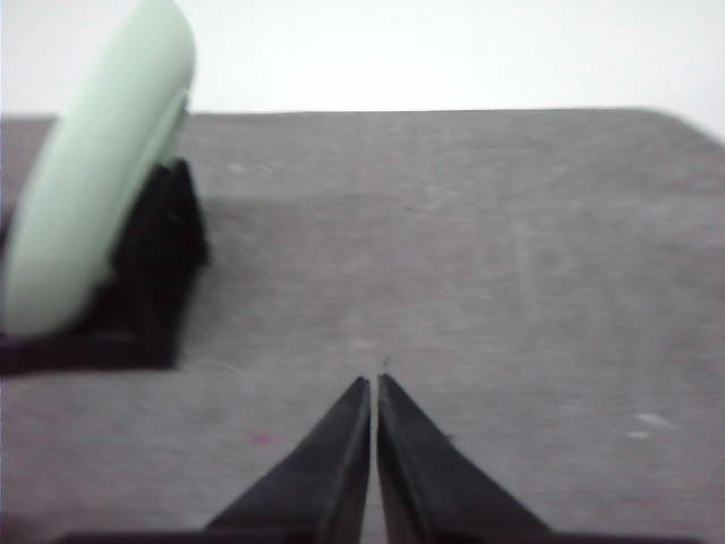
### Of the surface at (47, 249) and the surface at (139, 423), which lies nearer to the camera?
Closer: the surface at (47, 249)

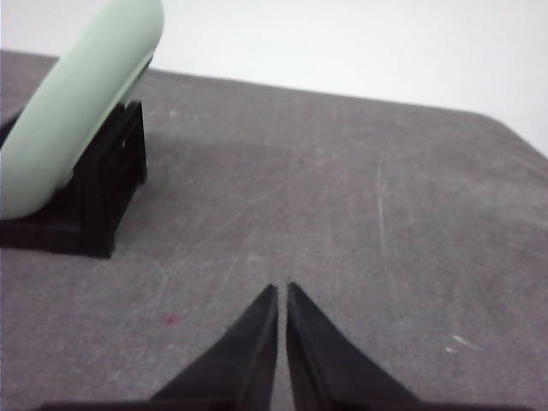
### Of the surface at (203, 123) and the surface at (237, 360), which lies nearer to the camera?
Closer: the surface at (237, 360)

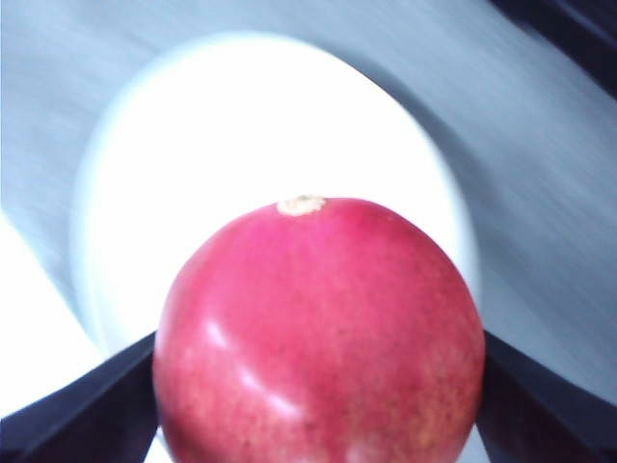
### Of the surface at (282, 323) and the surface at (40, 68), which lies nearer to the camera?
Closer: the surface at (282, 323)

